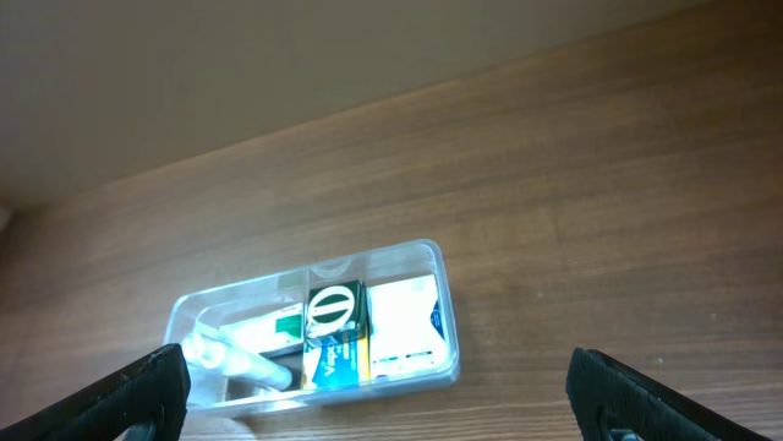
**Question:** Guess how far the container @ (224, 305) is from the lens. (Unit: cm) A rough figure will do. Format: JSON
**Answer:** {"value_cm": 48}

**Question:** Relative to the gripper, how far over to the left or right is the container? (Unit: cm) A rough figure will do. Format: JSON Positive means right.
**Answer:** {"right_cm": -20}

